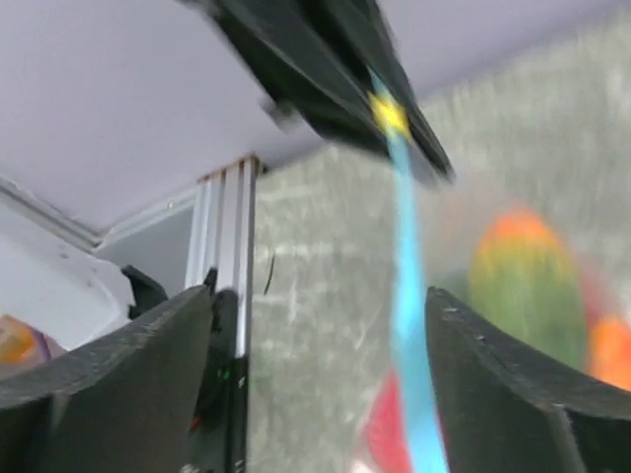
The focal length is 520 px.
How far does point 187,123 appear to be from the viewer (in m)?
0.641

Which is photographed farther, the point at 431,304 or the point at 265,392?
the point at 265,392

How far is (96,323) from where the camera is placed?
1.276 feet

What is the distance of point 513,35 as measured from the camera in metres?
0.550

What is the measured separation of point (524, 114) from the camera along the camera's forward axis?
1.630 ft

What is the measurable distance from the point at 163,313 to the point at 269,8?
0.441 feet

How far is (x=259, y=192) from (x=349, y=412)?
0.311 meters

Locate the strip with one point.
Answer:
(410,318)

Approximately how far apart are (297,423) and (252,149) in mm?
364

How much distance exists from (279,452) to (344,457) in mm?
64

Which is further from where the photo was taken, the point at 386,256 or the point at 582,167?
the point at 386,256

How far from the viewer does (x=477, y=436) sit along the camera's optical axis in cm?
9.0

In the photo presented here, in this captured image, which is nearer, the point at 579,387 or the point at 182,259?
the point at 579,387

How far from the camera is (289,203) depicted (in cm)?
60.8

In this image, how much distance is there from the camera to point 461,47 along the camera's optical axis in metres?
0.558

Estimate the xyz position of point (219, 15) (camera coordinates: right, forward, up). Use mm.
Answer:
(-41, 223, 95)

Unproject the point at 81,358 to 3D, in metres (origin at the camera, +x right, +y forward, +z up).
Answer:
(-0.041, 0.093, -0.022)

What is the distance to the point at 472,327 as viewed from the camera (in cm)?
10.7
